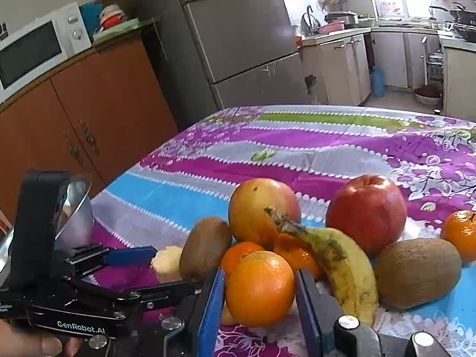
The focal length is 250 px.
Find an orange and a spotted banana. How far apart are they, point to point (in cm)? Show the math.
Orange: at (260, 288), depth ≈ 11.2 cm
Spotted banana: at (345, 267), depth ≈ 16.3 cm
Difference across the image ≈ 5.7 cm
Depth difference = 16.3 − 11.2 = 5.1 cm
Straight-line distance = √(difference across the image² + depth difference²) = √(5.7² + 5.1²) = 7.6 cm
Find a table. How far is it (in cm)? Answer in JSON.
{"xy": [407, 142], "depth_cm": 32.9}
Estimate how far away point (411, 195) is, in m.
0.248
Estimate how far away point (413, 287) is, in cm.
14.6
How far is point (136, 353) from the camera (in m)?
0.065
